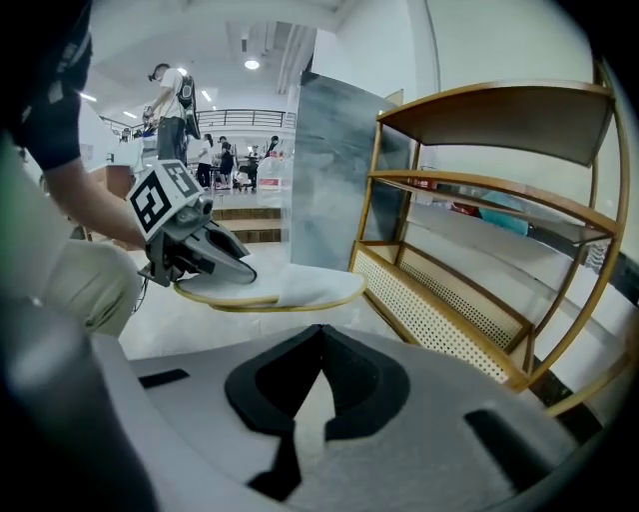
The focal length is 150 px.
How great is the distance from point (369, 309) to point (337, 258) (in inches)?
9.87

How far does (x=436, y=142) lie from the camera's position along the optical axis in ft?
1.47

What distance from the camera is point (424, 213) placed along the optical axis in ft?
1.90

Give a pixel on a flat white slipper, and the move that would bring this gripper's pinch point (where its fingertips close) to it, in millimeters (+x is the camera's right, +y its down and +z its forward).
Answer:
(300, 285), offset (-27, -3, 114)

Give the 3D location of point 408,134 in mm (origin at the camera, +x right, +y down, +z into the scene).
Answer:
(349, -476, 468)

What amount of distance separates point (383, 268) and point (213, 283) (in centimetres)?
44.7

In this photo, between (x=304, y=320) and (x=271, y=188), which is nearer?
(x=304, y=320)

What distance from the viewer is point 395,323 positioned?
1.303ft

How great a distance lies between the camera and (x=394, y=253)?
71.2 centimetres

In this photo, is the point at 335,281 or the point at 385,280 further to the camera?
the point at 385,280

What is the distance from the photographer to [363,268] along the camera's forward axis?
561mm

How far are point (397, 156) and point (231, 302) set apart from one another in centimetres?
75.9

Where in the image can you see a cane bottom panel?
(439, 320)

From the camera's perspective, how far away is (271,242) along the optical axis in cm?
105.1

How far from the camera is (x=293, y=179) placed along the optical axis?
469 millimetres

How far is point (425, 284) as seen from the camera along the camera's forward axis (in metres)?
0.59

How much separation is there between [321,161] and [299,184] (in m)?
0.11

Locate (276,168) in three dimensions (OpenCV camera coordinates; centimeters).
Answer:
(-42.2, -75.6, 123.1)

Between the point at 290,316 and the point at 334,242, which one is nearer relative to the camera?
the point at 290,316
